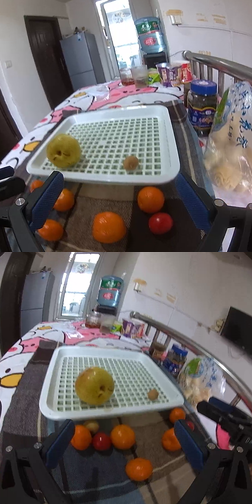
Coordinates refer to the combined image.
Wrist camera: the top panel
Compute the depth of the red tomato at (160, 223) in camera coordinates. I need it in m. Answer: Around 0.136 metres.
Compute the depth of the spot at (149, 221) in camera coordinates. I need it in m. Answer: Around 0.148 metres.
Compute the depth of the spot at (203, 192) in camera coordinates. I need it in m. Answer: Around 0.074 metres.
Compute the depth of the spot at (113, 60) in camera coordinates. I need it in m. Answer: Around 2.901 metres.
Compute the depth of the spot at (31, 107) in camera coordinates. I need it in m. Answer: Around 1.557 metres.
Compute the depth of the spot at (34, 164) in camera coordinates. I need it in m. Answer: Around 0.269 metres.
